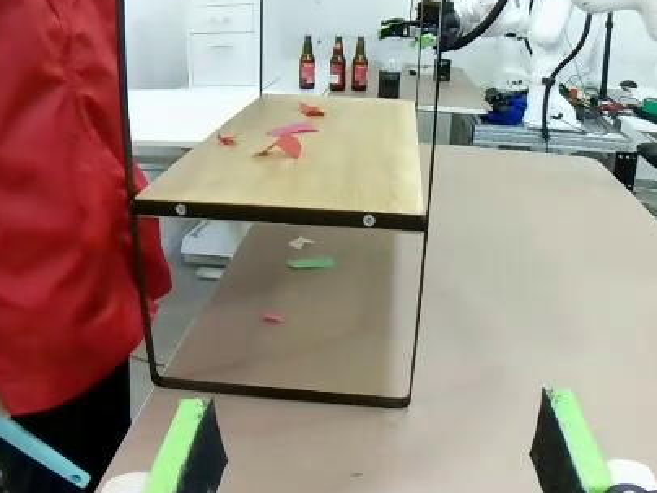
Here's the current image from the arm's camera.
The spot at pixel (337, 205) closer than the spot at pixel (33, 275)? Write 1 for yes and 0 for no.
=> 1
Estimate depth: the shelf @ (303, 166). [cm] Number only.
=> 46.0
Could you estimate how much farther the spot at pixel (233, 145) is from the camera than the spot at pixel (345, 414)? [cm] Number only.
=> 7.2
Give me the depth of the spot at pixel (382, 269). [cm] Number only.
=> 65.9
